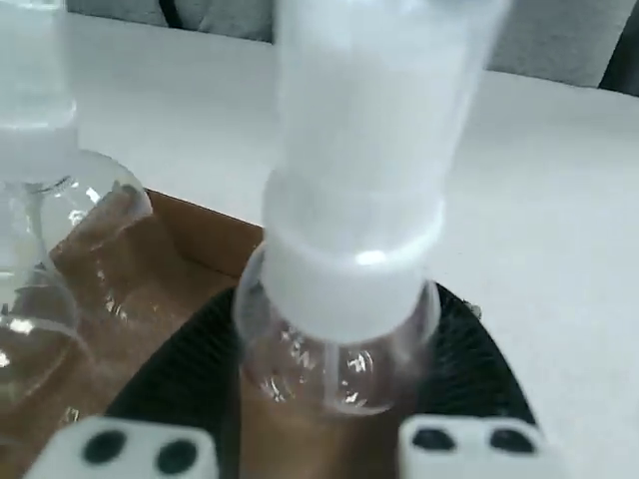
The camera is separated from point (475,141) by 30.4 centimetres.
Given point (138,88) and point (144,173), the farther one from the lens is point (138,88).
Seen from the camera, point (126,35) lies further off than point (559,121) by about 6.7 centimetres.
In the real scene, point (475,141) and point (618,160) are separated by 9.2 centimetres, point to point.
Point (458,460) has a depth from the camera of 7.1 centimetres.
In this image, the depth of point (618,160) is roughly 29.6 centimetres.
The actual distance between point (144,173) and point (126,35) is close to 16.9 centimetres.
